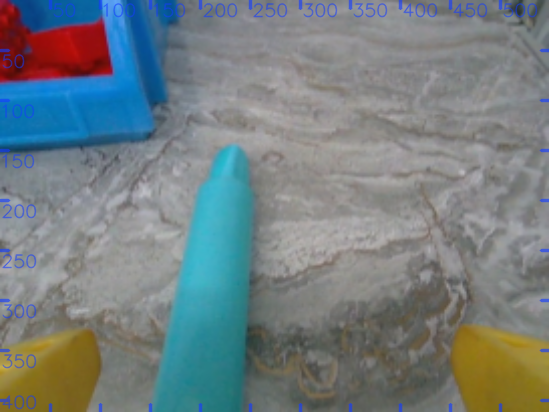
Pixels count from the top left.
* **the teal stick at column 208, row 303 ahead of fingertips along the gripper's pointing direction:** 47 millimetres
